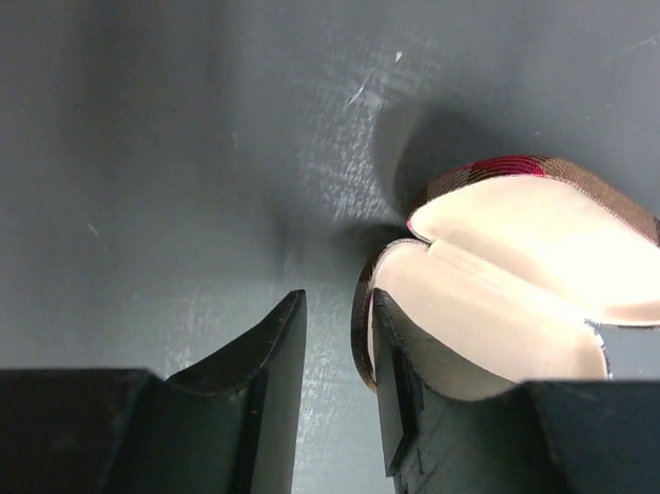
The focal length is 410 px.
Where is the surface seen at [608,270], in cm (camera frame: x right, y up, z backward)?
(10.6, -0.9, -15.4)

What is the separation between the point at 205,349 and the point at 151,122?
0.090 meters

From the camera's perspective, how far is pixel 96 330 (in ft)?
0.489

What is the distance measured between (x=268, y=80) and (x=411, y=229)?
0.076 m

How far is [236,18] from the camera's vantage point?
0.115 m

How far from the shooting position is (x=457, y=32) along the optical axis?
0.133 m

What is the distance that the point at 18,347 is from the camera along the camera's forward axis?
0.144 metres

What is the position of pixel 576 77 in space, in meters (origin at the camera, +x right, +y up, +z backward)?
(0.093, 0.064, -0.153)

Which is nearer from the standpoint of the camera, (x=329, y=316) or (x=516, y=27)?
(x=516, y=27)

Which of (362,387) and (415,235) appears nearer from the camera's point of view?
(415,235)

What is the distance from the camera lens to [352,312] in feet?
0.526

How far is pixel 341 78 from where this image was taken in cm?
13.1

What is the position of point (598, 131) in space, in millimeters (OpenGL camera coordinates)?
(111, 48, -168)

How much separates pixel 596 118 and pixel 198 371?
0.577 ft

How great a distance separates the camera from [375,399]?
21.0 cm

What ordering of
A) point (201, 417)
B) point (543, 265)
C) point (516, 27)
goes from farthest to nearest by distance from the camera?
point (543, 265), point (516, 27), point (201, 417)

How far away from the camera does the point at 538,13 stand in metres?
0.137

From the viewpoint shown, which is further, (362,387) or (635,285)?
(362,387)

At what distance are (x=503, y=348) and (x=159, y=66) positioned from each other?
0.164 metres

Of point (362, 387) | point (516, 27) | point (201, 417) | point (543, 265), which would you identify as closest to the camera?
point (201, 417)

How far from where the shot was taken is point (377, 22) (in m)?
0.126

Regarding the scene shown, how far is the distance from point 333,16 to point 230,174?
0.189ft

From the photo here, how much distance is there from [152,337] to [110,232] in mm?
46
